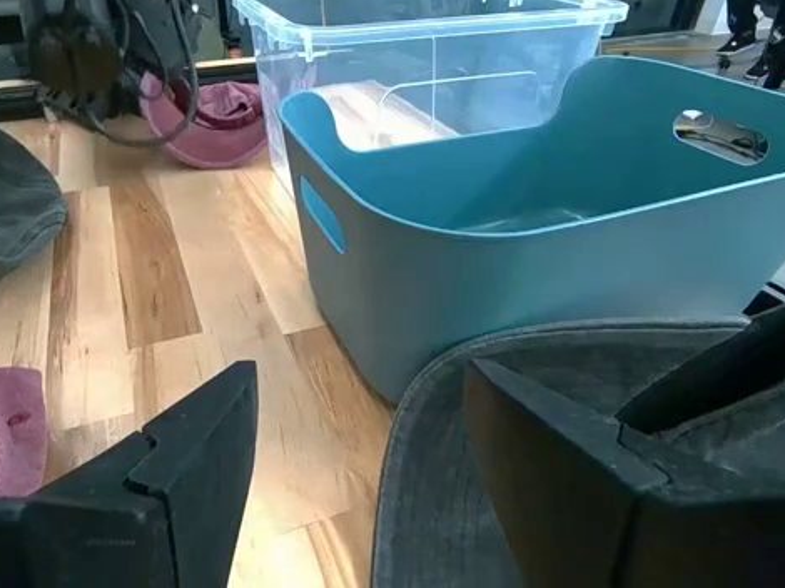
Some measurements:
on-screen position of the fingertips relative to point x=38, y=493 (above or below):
above
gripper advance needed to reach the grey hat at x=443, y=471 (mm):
85
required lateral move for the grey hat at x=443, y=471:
right
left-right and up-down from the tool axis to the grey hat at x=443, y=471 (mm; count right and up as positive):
[41, -92]
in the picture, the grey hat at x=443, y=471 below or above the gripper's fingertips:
below
